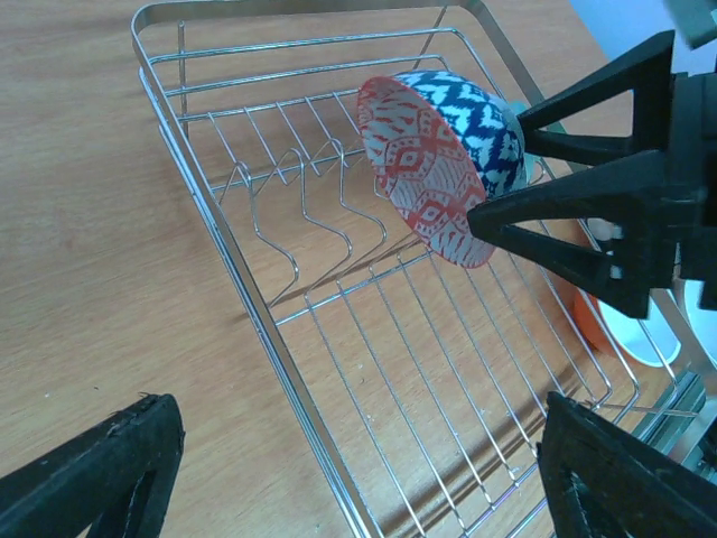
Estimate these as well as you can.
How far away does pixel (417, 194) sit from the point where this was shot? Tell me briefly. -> 10.5 inches or so.
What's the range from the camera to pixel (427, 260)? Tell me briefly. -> Roughly 16.0 inches.
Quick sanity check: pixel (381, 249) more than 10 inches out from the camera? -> yep
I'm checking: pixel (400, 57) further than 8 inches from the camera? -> yep
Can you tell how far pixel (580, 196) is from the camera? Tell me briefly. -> About 6.1 inches.
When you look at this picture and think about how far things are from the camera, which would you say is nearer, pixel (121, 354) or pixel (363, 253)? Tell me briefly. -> Pretty sure it's pixel (121, 354).
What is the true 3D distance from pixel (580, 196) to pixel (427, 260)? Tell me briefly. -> Around 9.9 inches.
